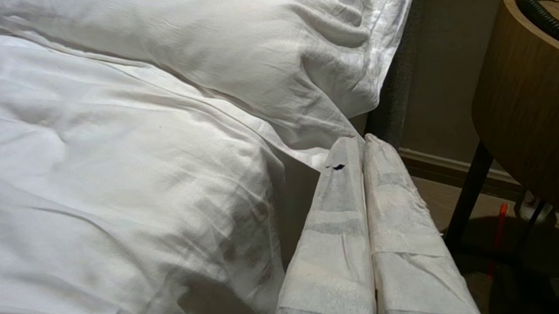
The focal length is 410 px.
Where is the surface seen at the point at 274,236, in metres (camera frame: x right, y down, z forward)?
(-0.004, 0.074, 0.376)

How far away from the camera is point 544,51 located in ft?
1.181

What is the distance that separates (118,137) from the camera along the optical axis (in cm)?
30.4

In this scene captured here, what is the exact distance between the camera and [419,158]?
40.12 inches

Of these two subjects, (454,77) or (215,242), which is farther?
(454,77)

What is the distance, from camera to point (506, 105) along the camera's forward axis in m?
0.429

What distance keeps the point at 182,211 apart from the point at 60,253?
71 mm

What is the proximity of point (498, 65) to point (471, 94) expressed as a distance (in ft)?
1.481

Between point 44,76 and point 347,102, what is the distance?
0.273 m

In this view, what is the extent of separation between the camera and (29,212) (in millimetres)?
257

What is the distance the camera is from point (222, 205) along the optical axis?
0.291 meters

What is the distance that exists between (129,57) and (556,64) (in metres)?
0.386

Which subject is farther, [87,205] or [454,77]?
[454,77]

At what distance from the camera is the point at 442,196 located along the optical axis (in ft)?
3.247

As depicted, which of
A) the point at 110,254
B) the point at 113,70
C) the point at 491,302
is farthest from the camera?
the point at 491,302

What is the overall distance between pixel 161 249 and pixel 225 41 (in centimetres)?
17.3

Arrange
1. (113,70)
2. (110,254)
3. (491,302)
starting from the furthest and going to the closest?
(491,302) > (113,70) > (110,254)

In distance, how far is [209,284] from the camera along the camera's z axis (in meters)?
0.271

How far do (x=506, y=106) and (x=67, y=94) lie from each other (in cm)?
43.0

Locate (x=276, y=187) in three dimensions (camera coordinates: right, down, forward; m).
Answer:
(-0.002, 0.027, 0.354)

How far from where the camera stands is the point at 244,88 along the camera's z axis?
337 millimetres

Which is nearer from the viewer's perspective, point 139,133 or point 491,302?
point 139,133

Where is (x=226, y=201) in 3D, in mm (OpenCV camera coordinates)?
(-36, 32, 293)
